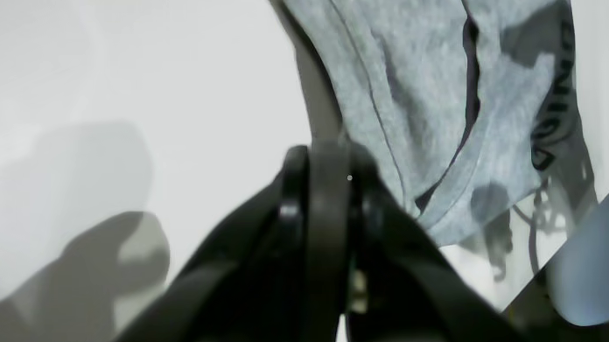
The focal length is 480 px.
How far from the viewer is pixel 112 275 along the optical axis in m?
0.177

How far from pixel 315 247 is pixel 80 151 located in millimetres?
117

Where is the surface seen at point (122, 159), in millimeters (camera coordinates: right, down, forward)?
(-69, -4, 184)

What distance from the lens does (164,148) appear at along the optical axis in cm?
19.5

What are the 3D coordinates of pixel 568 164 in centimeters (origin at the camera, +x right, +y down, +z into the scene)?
(24.8, -0.6, 43.9)

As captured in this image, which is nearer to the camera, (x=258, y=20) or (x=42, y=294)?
(x=42, y=294)

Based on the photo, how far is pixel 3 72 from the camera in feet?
0.538

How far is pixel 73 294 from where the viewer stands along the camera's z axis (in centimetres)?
16.8

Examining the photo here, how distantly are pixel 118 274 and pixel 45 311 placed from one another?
2.7 cm

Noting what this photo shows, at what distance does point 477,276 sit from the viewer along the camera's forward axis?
0.339 meters

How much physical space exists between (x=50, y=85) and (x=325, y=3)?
13.1 cm

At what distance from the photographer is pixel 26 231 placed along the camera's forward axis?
0.526 feet

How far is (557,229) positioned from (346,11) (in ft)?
1.004

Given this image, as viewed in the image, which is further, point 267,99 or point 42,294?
point 267,99

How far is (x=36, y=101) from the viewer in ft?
0.554

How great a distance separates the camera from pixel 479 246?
342mm

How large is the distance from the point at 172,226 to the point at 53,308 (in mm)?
51

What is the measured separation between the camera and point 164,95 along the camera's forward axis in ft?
0.650

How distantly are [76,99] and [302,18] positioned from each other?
112 millimetres

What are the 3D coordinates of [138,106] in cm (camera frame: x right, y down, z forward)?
(-6.5, -2.5, 19.1)
